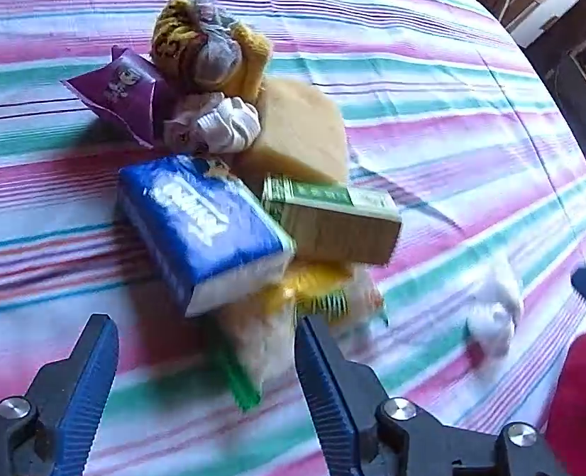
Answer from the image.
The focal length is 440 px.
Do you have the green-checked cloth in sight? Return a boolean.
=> False
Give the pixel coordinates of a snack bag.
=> (272, 323)
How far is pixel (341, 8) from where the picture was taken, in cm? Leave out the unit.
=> 36.6
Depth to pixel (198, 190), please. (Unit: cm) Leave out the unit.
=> 18.9
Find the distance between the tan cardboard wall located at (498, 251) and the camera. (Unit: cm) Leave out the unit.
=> Not visible
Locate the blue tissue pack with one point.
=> (201, 228)
